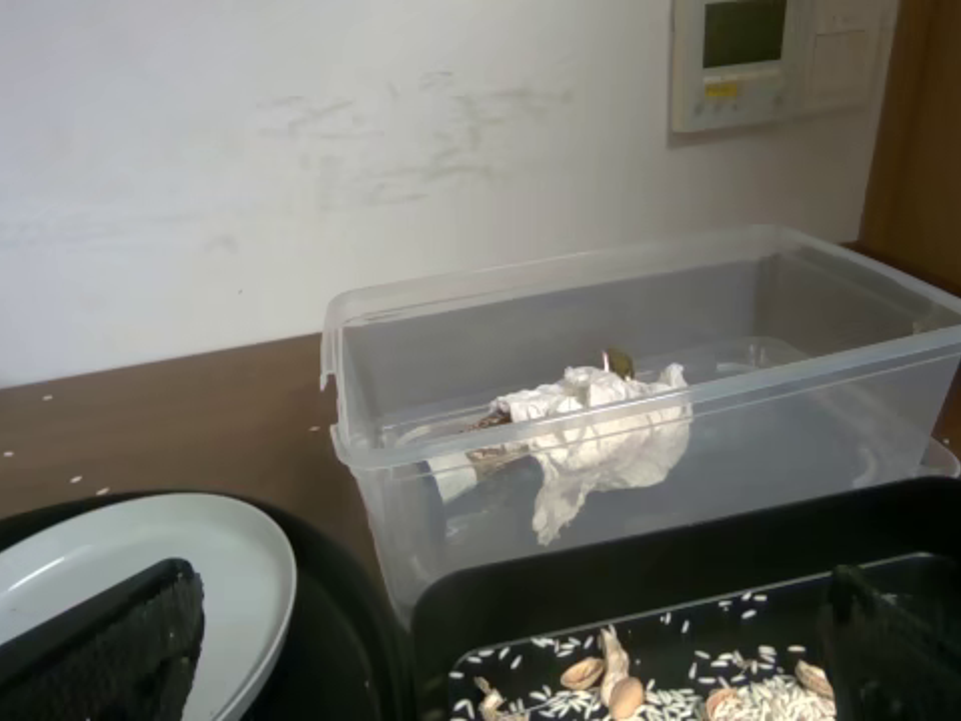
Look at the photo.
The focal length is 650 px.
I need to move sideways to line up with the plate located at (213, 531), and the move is 165 mm to the left.
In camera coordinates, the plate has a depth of 360 mm.
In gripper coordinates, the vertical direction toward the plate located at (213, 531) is down.
